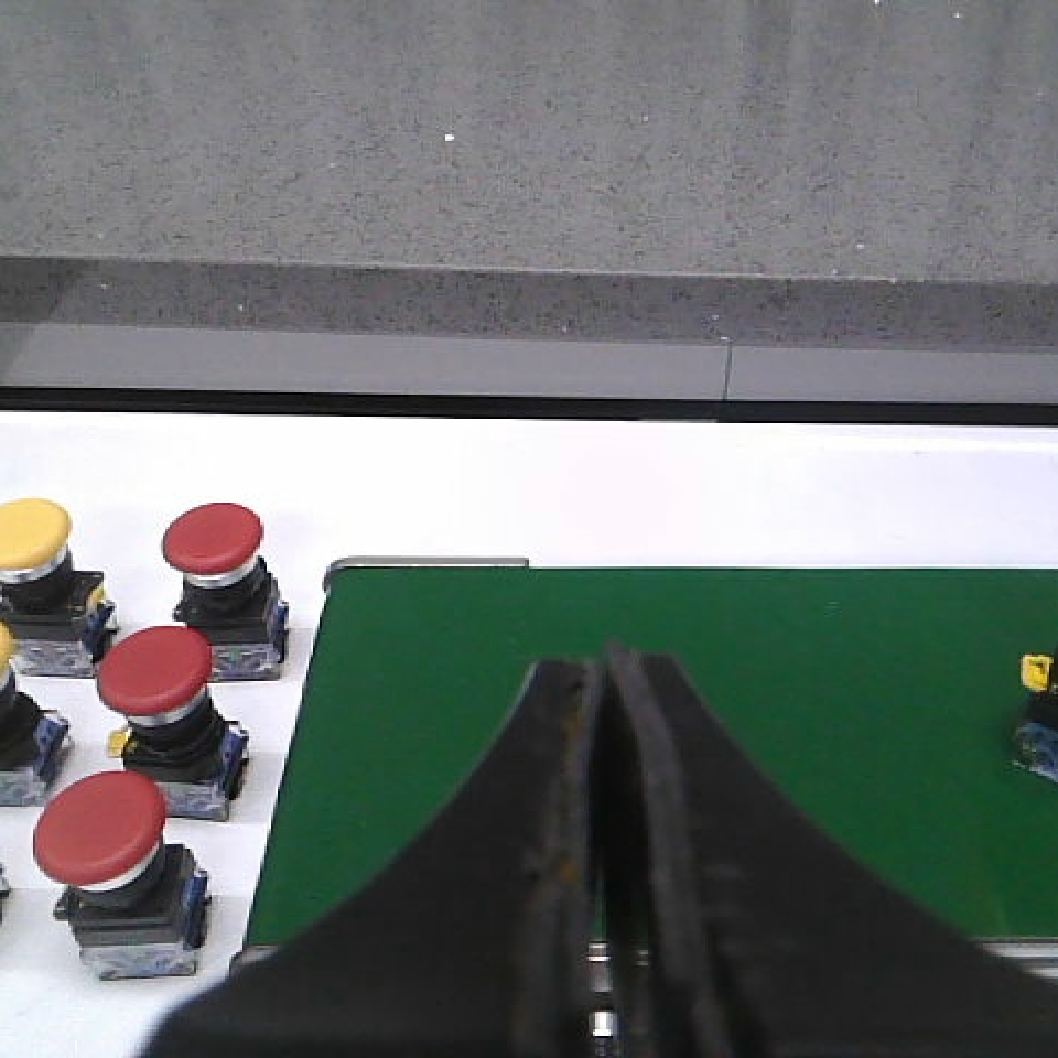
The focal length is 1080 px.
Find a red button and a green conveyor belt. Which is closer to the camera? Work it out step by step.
Red button: pixel (102, 825), depth ≈ 33.5 cm
Green conveyor belt: pixel (867, 684), depth ≈ 38.5 cm
Compare the depths: 33.5 < 38.5
Closer to the camera: red button
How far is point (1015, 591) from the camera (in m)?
0.420
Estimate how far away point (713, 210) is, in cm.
59.5
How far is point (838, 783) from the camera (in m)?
0.355
